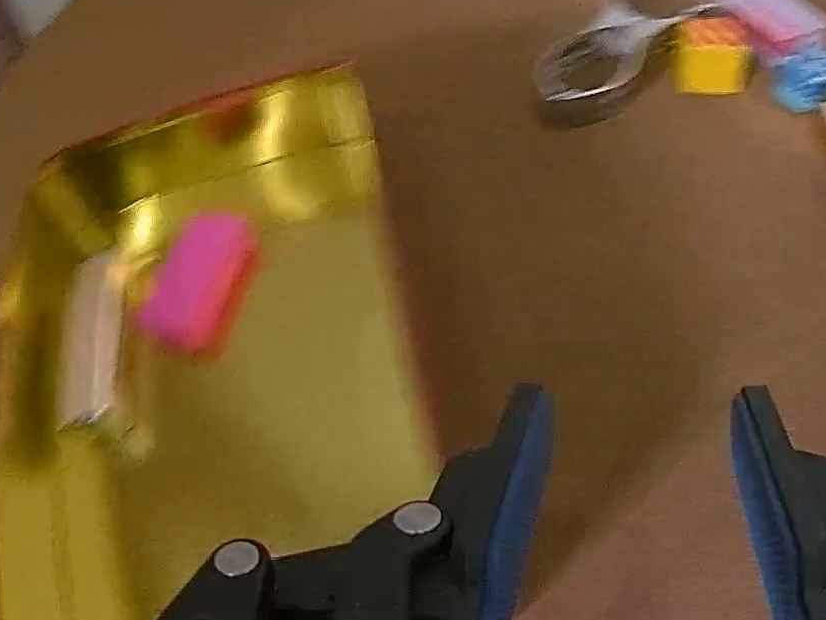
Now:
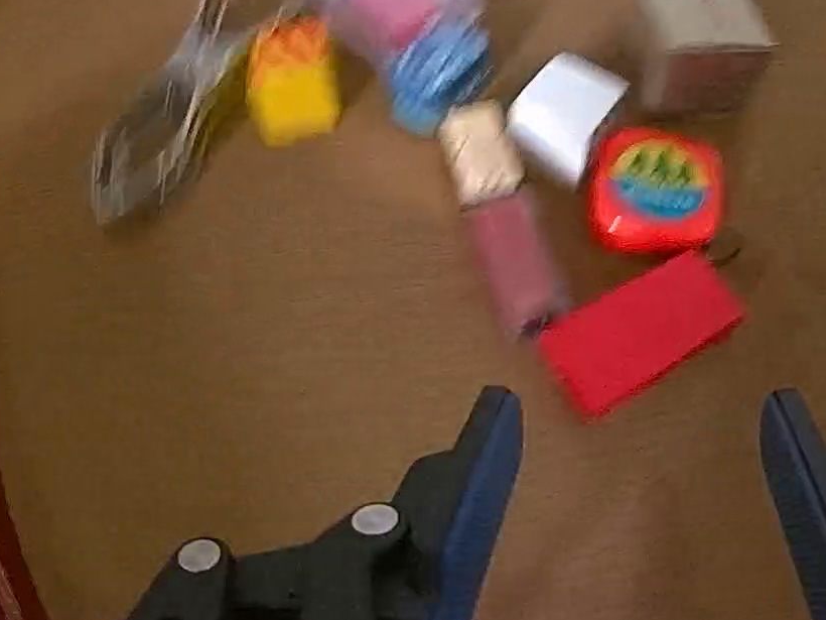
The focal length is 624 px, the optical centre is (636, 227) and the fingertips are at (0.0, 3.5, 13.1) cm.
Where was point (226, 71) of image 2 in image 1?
[653, 40]
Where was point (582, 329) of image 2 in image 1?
out of view
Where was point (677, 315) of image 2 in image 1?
out of view
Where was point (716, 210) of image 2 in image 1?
out of view
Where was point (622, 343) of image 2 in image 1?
out of view
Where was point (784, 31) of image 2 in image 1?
out of view
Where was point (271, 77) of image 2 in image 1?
[696, 54]
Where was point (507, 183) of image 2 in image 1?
out of view
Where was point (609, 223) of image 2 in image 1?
out of view
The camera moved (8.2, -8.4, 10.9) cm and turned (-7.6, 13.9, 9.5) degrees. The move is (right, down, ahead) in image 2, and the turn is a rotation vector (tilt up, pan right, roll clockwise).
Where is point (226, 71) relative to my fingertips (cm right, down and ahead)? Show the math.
Match in image 1: (653, 40)
Lens distortion: too large to triangulate
Estimated depth ≈ 22.3 cm
Right of the camera ≈ -17.9 cm
Down from the camera ≈ -6.8 cm
Offset = (right, down, depth) - fingertips = (-17.9, -6.8, 22.3) - (0.0, 3.5, 13.1) = (-17.9, -10.3, 9.2) cm
Would the fingertips close on that exact spot? no
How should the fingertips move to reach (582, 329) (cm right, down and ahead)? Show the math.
Match in image 1: out of view, so can't triangulate
Estimated depth ≈ 19.8 cm
Right of the camera = (x - centre x) · depth / focal length = (582 - 636) · 19.8 / 624 = -1.7 cm
Down from the camera = (y - centre y) · depth / focal length = (329 - 227) · 19.8 / 624 = 3.2 cm
Offset = (right, down, depth) - fingertips = (-1.7, 3.2, 19.8) - (0.0, 3.5, 13.1) = (-1.7, -0.3, 6.7) cm
Would the fingertips close on that exact spot? no
